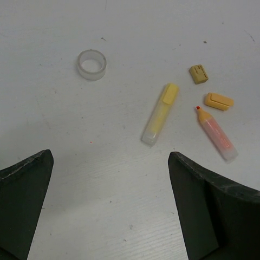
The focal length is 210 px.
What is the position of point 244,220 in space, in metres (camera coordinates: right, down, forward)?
(0.033, 0.026, 0.063)

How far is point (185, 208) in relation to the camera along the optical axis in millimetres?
115

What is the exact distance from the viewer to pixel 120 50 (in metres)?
0.397

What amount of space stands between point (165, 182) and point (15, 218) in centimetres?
26.3

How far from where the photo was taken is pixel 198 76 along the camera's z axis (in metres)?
0.393

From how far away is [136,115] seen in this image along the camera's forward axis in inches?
14.17

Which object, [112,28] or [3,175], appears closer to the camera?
[3,175]

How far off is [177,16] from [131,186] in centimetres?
35.9

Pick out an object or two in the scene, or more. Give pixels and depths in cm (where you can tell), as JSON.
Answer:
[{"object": "tape ring", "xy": [91, 64]}, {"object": "orange highlighter", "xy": [217, 136], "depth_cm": 36.2}, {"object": "yellow highlighter", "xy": [159, 113], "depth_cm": 35.4}]

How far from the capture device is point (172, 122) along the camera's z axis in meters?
0.367

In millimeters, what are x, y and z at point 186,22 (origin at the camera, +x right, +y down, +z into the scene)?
(116, -223, 448)

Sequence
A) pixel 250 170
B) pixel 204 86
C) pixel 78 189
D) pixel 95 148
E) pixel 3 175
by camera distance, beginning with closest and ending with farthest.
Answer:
1. pixel 3 175
2. pixel 78 189
3. pixel 95 148
4. pixel 250 170
5. pixel 204 86

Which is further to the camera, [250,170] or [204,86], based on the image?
[204,86]

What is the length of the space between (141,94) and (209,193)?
301 mm

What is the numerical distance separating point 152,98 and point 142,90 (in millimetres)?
22

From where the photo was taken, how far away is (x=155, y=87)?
1.258ft

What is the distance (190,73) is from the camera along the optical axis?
1.333 feet

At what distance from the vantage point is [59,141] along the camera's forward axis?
32.3 centimetres
